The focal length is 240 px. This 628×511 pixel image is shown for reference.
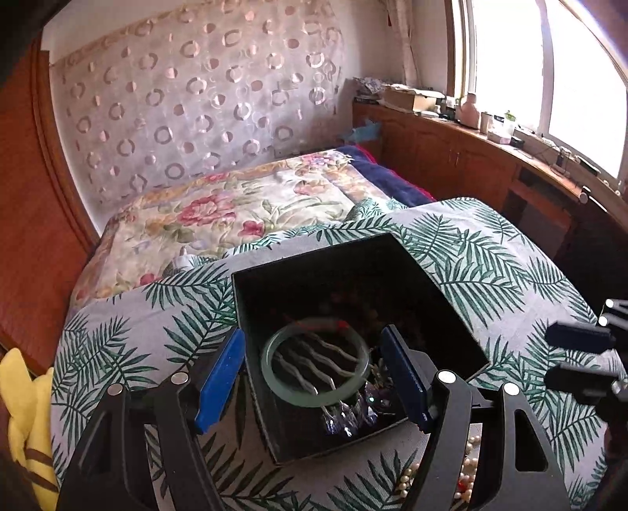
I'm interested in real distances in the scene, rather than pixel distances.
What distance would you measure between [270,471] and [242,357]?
0.297 feet

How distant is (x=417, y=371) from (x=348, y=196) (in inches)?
35.07

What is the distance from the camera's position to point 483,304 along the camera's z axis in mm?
195

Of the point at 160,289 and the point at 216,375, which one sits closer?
the point at 216,375

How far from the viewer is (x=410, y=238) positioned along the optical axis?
0.267 metres

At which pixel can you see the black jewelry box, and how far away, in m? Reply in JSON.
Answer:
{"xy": [451, 318], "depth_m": 0.133}

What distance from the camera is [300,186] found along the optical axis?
1004 mm

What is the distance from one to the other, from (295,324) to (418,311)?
3.57 inches

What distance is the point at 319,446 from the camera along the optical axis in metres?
0.123

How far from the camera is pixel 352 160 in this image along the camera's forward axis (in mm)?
1180

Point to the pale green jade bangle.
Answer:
(314, 361)

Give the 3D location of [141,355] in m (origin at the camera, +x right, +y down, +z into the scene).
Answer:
(-0.161, 0.082, 0.173)

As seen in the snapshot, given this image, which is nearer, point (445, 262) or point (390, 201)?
point (445, 262)

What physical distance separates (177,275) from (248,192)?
84.9 cm

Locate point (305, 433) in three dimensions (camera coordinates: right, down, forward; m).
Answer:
(-0.005, 0.107, 0.130)

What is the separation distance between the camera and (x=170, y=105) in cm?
122.8

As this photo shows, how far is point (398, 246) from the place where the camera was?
176mm

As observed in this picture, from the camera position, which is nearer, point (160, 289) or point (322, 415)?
point (322, 415)

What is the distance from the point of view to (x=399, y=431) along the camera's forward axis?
0.422 feet
